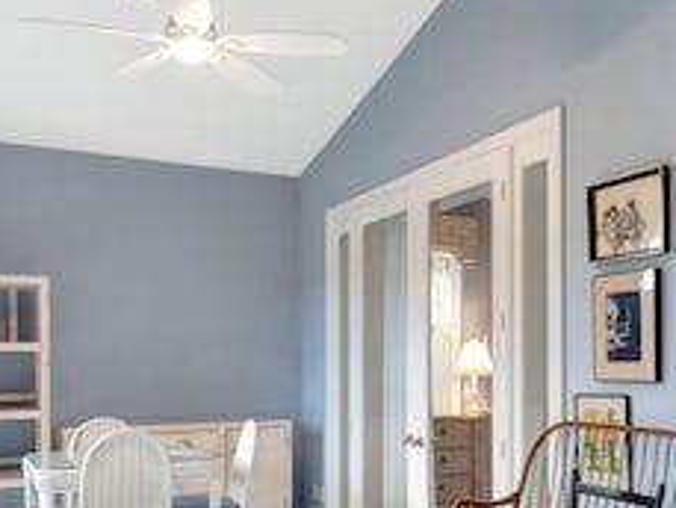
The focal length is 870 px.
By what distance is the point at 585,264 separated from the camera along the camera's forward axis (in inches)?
131

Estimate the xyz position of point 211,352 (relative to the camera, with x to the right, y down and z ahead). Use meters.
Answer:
(-0.86, 0.71, 6.13)

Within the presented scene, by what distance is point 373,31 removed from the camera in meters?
4.83

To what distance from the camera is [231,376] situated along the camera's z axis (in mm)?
6171

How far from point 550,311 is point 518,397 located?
0.46 m

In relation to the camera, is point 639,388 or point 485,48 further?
point 485,48

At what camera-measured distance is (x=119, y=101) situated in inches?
211

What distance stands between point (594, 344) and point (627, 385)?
22 centimetres

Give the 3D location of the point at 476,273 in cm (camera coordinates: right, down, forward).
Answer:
(69, 11, 422)

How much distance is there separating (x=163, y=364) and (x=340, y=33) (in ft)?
8.30

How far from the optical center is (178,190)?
6197 mm

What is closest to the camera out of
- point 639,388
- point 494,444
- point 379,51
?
point 639,388

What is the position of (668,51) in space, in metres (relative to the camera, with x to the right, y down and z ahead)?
(1.15, -0.69, 3.05)

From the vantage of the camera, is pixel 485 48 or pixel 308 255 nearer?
pixel 485 48

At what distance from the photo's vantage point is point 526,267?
3.81 m

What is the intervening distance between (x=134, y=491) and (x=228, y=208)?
278 centimetres

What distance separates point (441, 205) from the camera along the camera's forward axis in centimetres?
459

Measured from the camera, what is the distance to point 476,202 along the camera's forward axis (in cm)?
429

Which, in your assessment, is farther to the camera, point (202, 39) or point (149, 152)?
point (149, 152)

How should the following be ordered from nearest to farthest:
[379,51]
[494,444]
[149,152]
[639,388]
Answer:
[639,388] → [494,444] → [379,51] → [149,152]

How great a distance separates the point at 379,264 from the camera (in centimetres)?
529

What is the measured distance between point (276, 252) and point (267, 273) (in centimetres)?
17

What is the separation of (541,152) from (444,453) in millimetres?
1638
